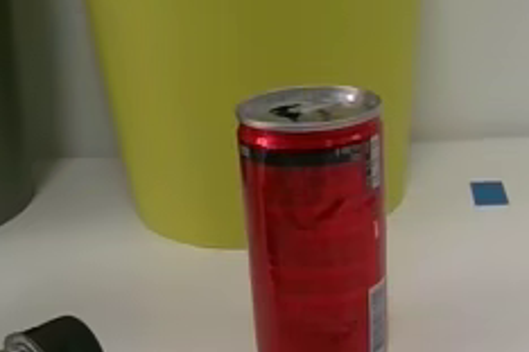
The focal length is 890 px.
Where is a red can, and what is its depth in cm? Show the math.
Location: (313, 179)
Edges: (249, 238), (382, 233)
Size in pixels = √((382 - 249)² + (238 - 233)²) = 133 px
True size ≈ 4.8 cm
Distance = focal length · true size / size in pixels = 890 · 4.8 / 133 = 32.1 cm
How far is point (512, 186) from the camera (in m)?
0.524
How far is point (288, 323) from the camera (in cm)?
33.0
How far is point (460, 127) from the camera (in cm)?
60.5
